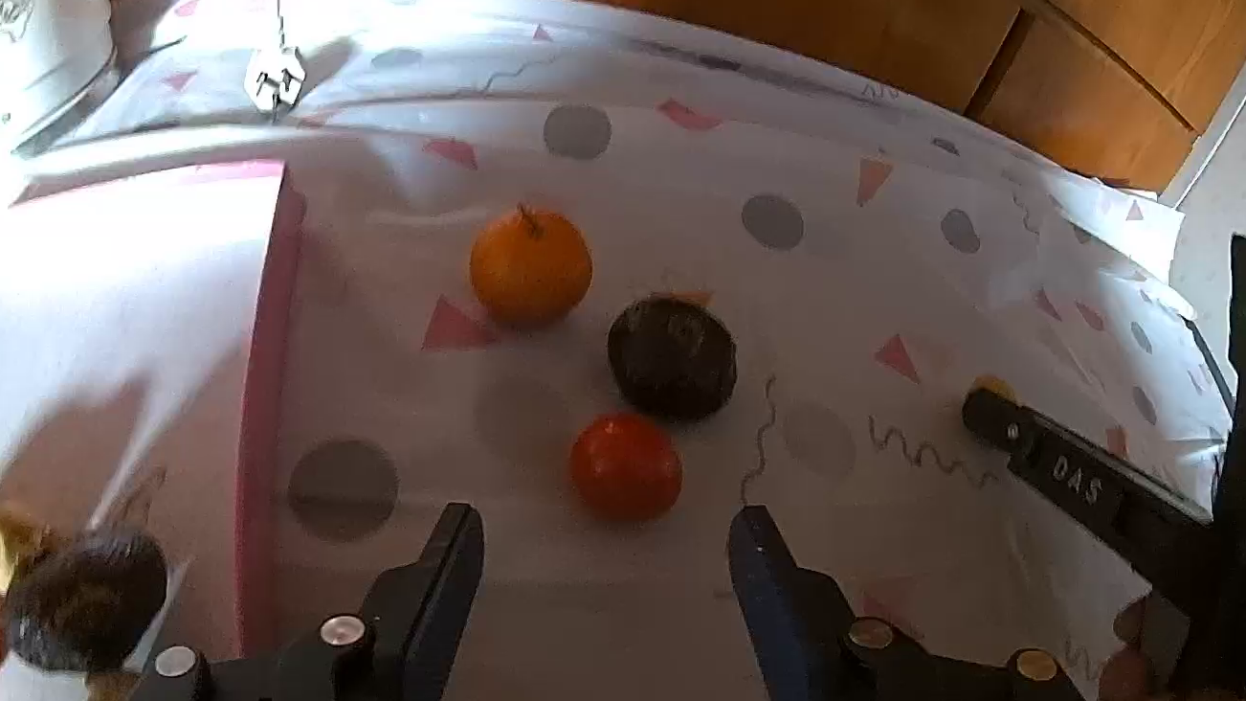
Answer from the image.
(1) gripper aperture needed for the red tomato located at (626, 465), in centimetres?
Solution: I'd estimate 3 centimetres.
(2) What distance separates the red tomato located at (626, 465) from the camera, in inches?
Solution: Around 6 inches.
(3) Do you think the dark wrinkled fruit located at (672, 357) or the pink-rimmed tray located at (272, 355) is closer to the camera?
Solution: The pink-rimmed tray is closest.
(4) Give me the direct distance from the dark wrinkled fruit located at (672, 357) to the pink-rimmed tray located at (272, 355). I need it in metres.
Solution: Looks like 0.12 metres.
